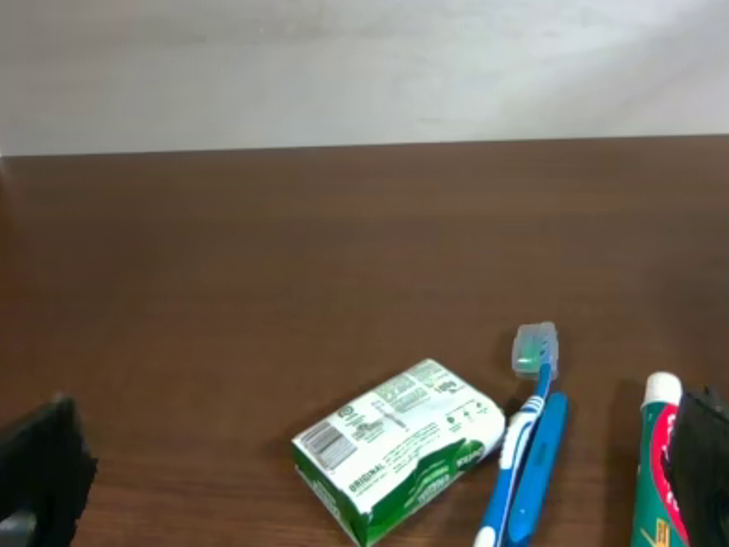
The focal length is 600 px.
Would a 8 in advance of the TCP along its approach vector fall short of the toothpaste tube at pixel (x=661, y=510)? no
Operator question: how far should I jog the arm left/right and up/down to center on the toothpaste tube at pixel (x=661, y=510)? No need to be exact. right: 4 in and down: 5 in
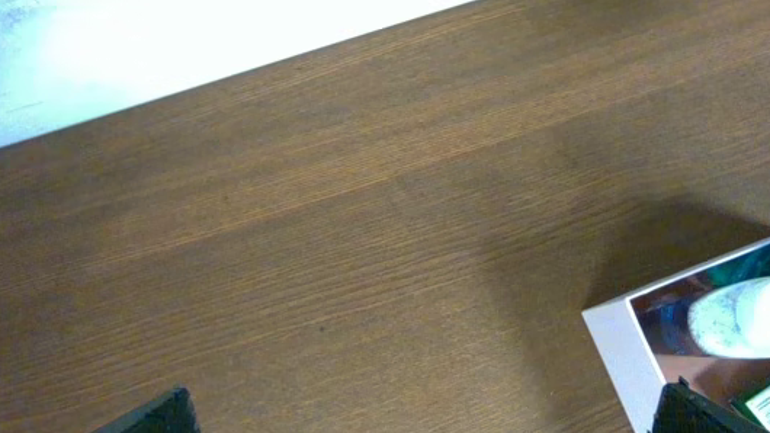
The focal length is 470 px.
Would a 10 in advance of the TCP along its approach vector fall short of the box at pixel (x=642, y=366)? no
